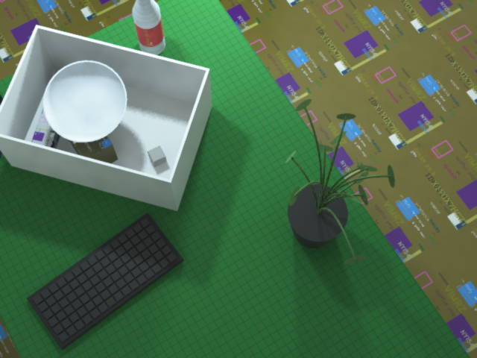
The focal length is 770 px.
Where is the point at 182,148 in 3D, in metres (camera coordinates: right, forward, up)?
(-0.111, 1.517, 0.061)

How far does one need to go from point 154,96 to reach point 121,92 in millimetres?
145

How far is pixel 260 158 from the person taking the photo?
1.694 metres

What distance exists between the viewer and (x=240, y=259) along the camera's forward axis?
63.42 inches

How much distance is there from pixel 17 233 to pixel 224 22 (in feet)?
2.226

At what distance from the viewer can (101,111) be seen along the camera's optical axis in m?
1.627

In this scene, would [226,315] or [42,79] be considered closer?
[226,315]

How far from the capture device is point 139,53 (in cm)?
159.5

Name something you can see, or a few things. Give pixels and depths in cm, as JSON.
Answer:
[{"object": "block", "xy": [156, 156], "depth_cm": 166.0}, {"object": "bowl", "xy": [85, 101], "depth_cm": 163.3}]

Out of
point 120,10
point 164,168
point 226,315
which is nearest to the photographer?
point 226,315

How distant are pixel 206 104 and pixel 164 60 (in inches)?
5.21

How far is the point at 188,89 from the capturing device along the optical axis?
5.519 ft

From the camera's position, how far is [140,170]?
1.680m

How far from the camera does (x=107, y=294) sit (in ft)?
5.139

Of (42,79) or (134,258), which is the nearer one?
(134,258)

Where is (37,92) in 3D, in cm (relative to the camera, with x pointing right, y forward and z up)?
(-44.5, 170.9, 19.1)

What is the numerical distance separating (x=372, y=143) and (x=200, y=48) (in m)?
0.829

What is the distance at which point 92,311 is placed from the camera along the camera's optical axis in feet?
5.097
